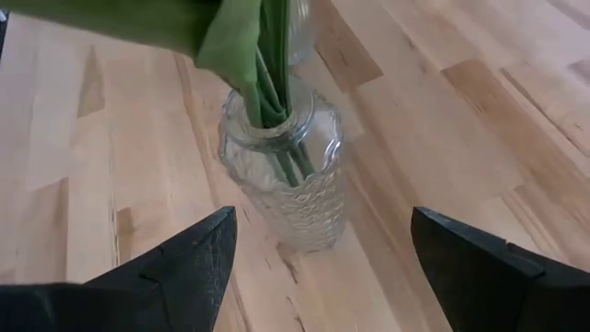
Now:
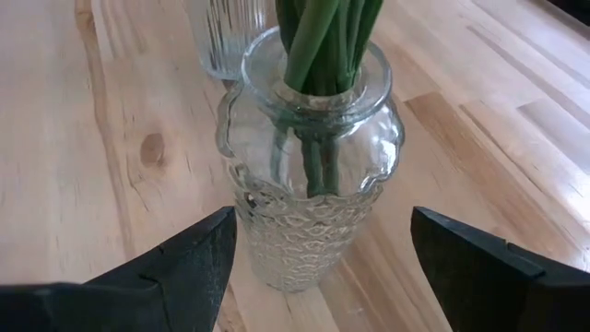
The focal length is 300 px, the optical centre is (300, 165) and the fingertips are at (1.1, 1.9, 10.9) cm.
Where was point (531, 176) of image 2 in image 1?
[570, 136]
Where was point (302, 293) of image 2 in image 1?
[334, 247]
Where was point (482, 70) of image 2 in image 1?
[532, 28]
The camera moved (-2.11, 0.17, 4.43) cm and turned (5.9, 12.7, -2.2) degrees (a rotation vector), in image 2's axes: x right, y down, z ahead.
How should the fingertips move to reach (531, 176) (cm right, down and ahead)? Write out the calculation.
Match in image 1: (570, 136)
Lens distortion: small
Without the rotation = (570, 136) rotated by (-5.9, -12.7, 2.2) degrees = (468, 177)
Disparity in x = 468 - 531 = -63 px
Pixels from centre = 468 - 300 = 168 px
Depth = (focal length × move right - pixels from centre × move ahead) / disparity = (300 × (-2.11) - 168 × 4.43) / (-63) = (-633 - 744.24) / (-63) = -1377.24 / (-63) = 21.9 cm
Right of the camera ≈ 17.1 cm
Down from the camera ≈ 0.8 cm
Offset = (right, down, depth) - fingertips = (17.1, 0.8, 21.9) - (1.1, 1.9, 10.9) = (16.0, -1.1, 11.0) cm
If I closed now, would that point be between the fingertips? no
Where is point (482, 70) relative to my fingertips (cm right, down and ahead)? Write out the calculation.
Match in image 1: (532, 28)
Lens distortion: small
Without the rotation = (532, 28) rotated by (-5.9, -12.7, 2.2) degrees = (438, 85)
Disparity in x = 438 - 482 = -44 px
Pixels from centre = 438 - 300 = 138 px
Depth = (focal length × move right - pixels from centre × move ahead) / disparity = (300 × (-2.11) - 138 × 4.43) / (-44) = (-633 - 611.34) / (-44) = -1244.34 / (-44) = 28.3 cm
Right of the camera ≈ 17.4 cm
Down from the camera ≈ -9.1 cm
Offset = (right, down, depth) - fingertips = (17.4, -9.1, 28.3) - (1.1, 1.9, 10.9) = (16.3, -11.0, 17.4) cm
If I closed now, would that point be between the fingertips? no
